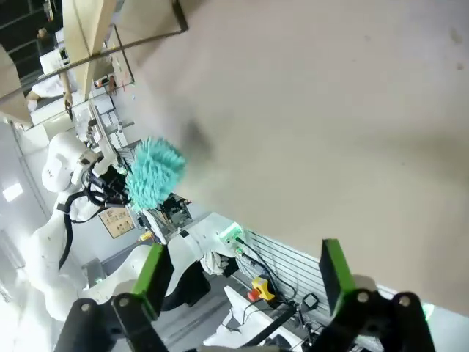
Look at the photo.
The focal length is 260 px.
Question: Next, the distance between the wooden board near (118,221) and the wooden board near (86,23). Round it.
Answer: Straight line: 116 in.

